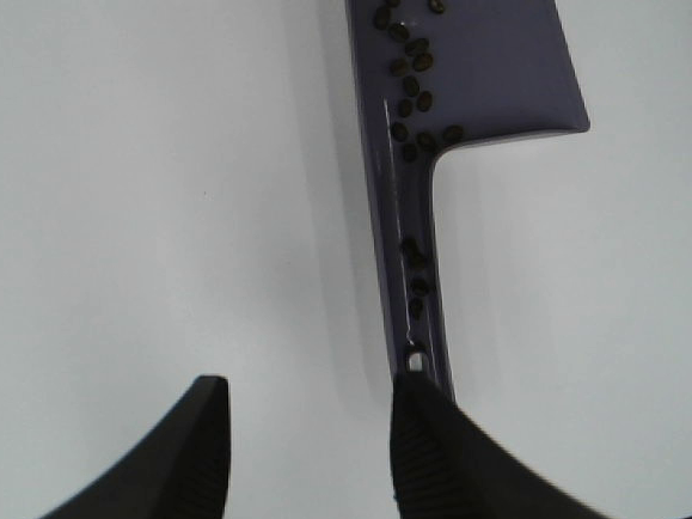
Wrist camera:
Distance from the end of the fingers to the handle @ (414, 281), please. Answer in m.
around 0.206 metres
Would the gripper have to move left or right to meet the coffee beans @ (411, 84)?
right
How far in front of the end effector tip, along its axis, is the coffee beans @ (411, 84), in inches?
around 8.7 inches
